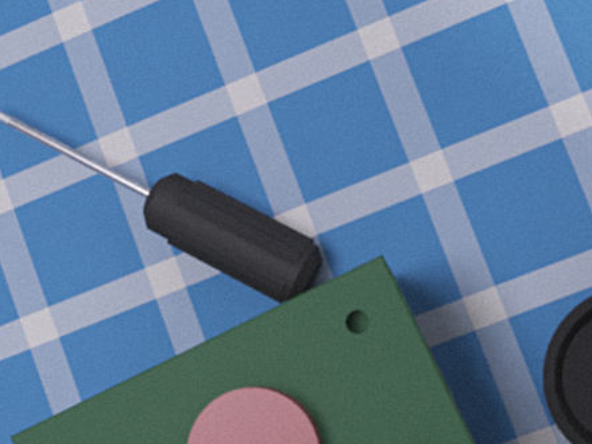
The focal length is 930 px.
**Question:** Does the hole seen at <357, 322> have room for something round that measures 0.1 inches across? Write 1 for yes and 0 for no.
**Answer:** 1

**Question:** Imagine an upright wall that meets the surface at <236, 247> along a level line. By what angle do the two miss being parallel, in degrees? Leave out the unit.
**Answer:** 82

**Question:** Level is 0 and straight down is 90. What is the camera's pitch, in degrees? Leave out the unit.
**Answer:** 79

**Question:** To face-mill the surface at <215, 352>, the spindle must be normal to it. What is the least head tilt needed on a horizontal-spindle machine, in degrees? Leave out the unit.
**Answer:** 90

